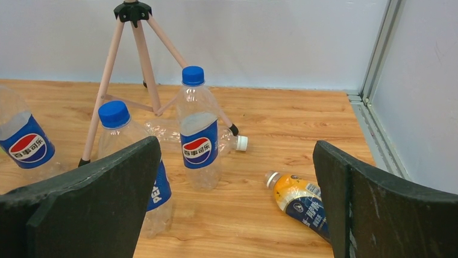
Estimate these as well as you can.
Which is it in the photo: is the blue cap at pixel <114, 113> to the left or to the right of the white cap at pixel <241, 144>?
Left.
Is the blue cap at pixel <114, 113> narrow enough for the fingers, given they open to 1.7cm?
No.
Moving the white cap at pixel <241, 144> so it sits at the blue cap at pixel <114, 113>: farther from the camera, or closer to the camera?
Closer.
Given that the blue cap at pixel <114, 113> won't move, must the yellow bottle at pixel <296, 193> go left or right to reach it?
Left.
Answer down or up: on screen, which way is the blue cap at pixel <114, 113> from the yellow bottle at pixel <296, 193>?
Up.
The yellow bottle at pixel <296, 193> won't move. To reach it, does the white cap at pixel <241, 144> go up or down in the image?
Down.
